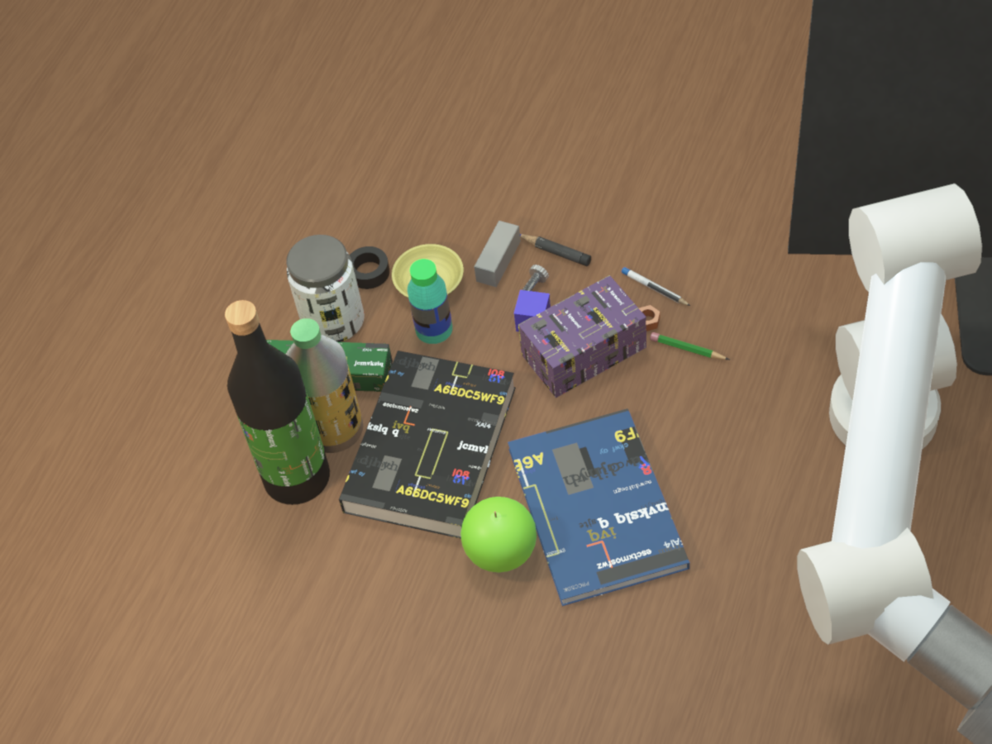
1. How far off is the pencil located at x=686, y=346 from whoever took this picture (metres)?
~1.88m
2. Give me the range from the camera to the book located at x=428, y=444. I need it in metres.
~1.80m
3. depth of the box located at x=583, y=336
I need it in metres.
~1.83m
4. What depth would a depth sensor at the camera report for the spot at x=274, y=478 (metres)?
~1.77m
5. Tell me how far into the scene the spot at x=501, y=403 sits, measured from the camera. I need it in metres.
~1.83m
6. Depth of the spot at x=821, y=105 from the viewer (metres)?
~1.62m
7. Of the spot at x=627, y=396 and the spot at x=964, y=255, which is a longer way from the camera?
the spot at x=627, y=396
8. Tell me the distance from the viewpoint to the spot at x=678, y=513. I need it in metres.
~1.76m
